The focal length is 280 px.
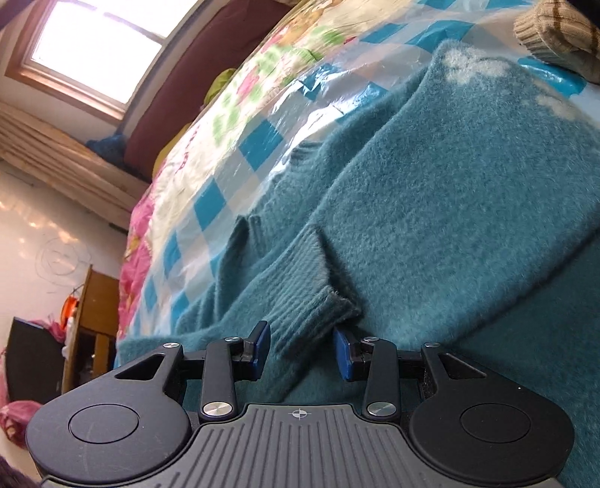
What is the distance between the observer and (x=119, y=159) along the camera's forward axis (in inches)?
69.68

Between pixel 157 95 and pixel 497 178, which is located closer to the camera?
pixel 497 178

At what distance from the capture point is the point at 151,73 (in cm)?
146.8

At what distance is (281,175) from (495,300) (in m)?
0.225

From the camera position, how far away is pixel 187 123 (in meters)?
1.657

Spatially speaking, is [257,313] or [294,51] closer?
[257,313]

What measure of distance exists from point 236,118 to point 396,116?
0.437m

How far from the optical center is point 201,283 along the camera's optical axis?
32.3cm

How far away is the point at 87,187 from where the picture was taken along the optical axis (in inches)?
65.71

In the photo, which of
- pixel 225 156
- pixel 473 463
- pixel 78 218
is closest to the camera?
pixel 473 463

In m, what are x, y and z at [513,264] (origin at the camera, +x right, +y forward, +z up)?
(0.083, 0.086, -0.002)

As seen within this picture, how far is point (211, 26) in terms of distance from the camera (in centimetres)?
124.8

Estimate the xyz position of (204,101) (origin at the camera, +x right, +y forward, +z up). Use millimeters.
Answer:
(-594, 1479, 973)

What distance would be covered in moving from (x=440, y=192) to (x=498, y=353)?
0.259ft

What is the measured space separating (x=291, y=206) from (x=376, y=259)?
10.1 centimetres

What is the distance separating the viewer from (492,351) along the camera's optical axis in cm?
9.0

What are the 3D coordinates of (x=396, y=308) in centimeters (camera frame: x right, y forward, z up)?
(4.5, 12.4, -2.4)

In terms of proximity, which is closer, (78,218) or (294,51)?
(294,51)

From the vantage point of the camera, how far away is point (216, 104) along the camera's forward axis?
2.454ft

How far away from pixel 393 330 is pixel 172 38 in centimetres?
215.9

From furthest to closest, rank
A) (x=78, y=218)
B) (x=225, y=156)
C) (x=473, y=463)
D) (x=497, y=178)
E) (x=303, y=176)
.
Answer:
1. (x=78, y=218)
2. (x=225, y=156)
3. (x=303, y=176)
4. (x=497, y=178)
5. (x=473, y=463)

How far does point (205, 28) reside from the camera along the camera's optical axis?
126.9cm

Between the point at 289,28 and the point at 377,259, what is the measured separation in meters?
0.719
